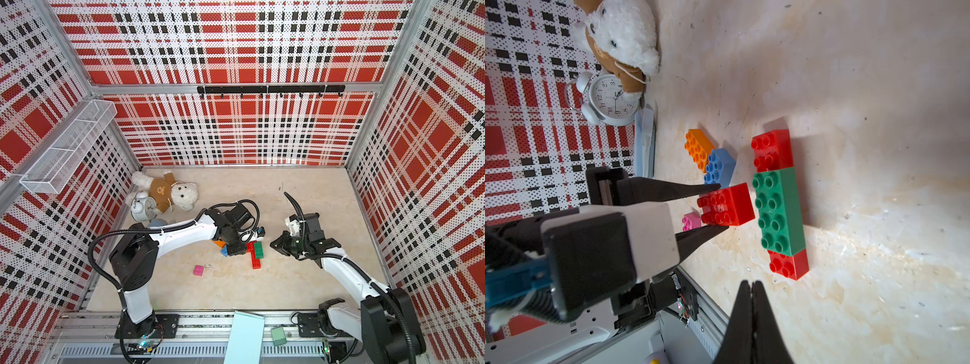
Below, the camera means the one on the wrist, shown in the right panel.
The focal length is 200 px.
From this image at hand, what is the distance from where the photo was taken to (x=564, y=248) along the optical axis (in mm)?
80

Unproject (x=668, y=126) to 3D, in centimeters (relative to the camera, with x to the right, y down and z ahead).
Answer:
(-11.8, -10.8, 43.6)

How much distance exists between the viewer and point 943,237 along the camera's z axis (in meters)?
0.11

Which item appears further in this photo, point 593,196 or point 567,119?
point 567,119

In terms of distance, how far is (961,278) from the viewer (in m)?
0.10

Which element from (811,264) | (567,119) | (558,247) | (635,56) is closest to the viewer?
(558,247)

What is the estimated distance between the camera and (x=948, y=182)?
0.10 meters

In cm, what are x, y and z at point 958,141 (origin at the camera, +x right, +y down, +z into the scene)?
(12.2, -2.0, 9.7)

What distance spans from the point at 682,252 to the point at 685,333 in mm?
498

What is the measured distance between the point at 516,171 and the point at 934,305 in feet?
2.81

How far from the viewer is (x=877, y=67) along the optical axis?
12.2 centimetres

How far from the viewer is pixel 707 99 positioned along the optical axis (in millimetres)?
296

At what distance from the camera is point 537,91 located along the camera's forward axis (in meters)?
0.62

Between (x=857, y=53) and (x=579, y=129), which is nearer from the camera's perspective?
(x=857, y=53)

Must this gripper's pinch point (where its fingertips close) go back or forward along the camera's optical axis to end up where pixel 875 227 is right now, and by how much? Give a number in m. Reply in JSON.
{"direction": "forward", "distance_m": 0.040}

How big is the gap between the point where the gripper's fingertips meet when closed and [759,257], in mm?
163

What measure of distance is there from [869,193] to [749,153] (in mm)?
132

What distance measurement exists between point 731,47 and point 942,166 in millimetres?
224

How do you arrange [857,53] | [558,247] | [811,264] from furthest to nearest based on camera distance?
[811,264] → [857,53] → [558,247]

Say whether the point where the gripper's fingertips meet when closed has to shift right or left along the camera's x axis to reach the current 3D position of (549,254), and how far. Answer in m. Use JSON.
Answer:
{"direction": "left", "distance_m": 0.072}

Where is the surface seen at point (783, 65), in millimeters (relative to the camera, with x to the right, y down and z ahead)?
(52, -99, 181)

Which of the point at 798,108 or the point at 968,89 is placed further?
the point at 798,108

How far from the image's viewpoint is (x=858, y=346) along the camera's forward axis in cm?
16.0

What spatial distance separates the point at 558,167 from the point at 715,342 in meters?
0.63

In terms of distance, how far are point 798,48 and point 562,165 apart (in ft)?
2.42

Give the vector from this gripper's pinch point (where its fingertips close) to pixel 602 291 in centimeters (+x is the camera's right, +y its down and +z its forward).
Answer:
(-5.8, -1.0, -1.0)

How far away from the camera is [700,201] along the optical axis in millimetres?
216
